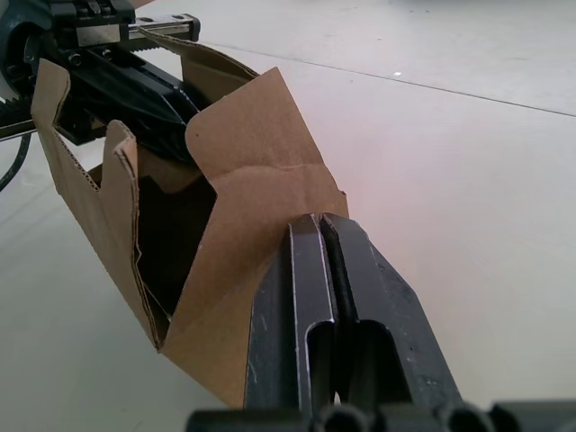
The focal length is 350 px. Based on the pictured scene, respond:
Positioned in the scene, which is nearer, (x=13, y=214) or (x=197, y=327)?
(x=197, y=327)

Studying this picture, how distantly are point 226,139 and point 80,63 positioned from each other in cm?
8.0

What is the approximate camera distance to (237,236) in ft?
0.31

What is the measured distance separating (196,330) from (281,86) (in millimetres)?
75

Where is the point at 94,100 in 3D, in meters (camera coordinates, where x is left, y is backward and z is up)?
(0.074, -0.135, 0.043)

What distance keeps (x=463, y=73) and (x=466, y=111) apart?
2.11 inches

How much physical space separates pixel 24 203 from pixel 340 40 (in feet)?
1.04

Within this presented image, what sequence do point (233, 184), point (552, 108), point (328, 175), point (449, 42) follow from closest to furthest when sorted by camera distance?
point (233, 184) → point (328, 175) → point (552, 108) → point (449, 42)

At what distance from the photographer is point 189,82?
0.13 m

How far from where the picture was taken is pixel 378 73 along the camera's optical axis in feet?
0.95

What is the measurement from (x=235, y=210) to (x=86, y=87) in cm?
8.8

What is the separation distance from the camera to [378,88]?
27.4 centimetres

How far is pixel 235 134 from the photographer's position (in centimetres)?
9.4

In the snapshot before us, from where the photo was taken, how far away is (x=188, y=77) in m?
0.13

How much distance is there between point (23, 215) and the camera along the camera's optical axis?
252 millimetres

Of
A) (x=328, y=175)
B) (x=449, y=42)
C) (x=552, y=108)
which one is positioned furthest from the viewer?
(x=449, y=42)

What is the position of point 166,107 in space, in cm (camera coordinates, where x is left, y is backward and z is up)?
(4.1, -12.1, 3.6)

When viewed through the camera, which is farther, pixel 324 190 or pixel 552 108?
pixel 552 108

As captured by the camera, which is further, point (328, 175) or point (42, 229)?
point (42, 229)

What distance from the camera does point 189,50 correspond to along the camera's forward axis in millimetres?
116

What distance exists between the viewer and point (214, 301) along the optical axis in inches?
3.68

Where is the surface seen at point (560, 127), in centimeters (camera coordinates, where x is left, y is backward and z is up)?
(-15.9, -20.1, 4.9)

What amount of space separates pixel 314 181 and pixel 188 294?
0.170 ft
